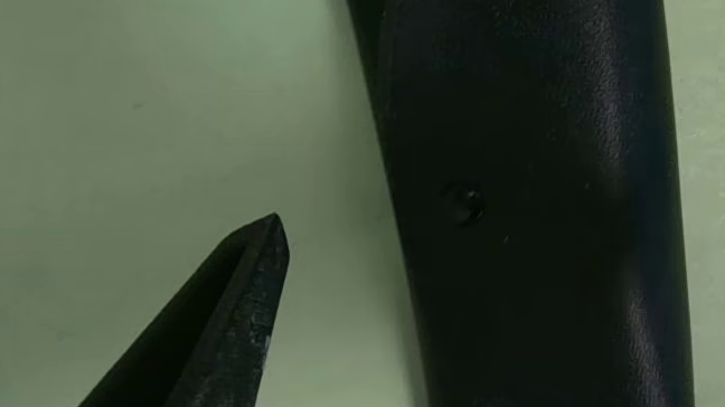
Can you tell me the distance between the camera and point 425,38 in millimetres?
161

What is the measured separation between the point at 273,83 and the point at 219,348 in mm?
115

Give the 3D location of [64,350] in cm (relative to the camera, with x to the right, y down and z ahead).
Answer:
(-8.2, 4.2, 21.9)

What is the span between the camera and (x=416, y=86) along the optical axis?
0.164 meters

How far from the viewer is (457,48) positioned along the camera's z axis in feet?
0.522

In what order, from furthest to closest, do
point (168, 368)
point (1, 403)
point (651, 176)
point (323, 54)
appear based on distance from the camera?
1. point (1, 403)
2. point (323, 54)
3. point (651, 176)
4. point (168, 368)

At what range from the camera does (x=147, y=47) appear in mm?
202

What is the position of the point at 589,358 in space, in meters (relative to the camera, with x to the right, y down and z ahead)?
(0.053, 0.036, 0.161)

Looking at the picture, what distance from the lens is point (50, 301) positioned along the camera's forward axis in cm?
21.7

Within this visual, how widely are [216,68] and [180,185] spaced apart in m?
0.032

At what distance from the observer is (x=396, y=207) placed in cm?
17.2

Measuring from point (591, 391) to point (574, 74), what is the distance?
2.89 inches

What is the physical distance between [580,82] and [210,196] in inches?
4.11

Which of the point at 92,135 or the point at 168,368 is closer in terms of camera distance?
the point at 168,368

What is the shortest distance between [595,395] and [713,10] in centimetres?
10.4

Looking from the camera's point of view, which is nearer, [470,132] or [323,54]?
[470,132]

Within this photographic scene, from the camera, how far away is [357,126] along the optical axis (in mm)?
197

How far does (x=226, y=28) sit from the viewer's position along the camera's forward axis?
0.650 ft

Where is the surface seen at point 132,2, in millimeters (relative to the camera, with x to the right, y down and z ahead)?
(-56, -50, 201)

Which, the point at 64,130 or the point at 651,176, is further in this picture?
the point at 64,130

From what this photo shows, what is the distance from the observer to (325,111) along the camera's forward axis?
0.198 m

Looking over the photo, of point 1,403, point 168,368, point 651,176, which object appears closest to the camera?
point 168,368

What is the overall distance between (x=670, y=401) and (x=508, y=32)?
93 mm
